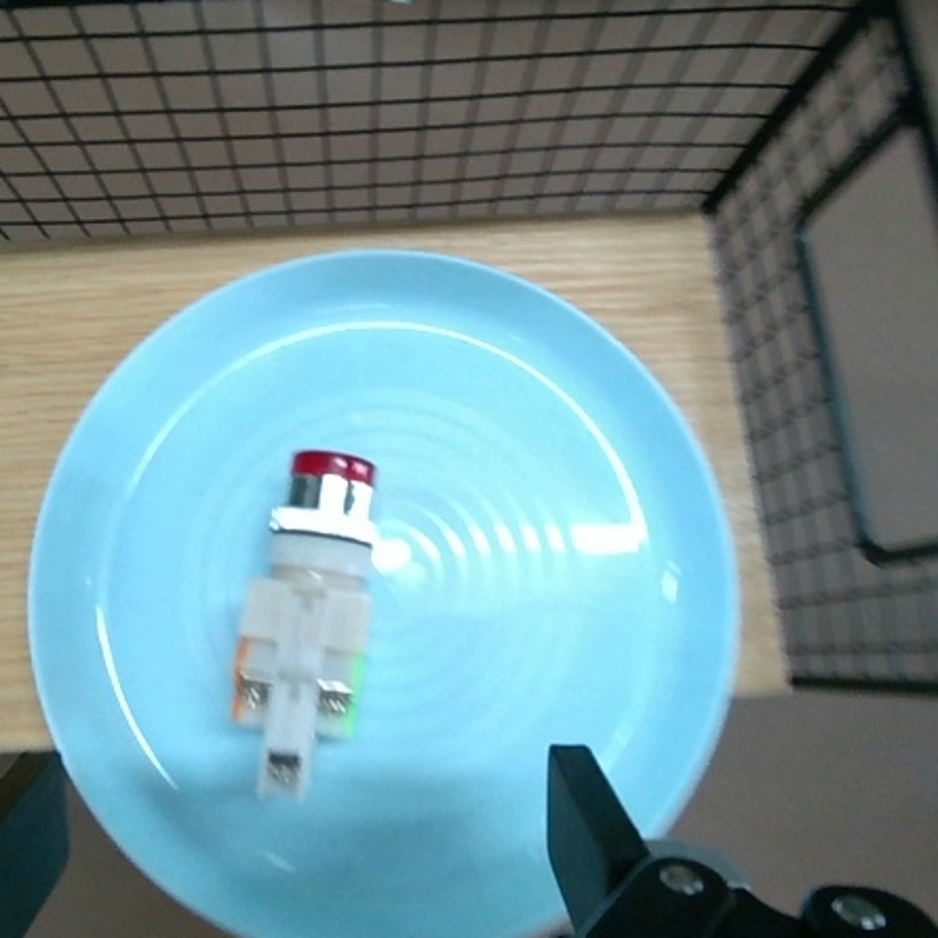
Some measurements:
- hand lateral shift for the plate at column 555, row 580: Right by 67 millimetres
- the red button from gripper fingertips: 91 millimetres
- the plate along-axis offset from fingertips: 78 millimetres
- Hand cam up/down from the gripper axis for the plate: Up
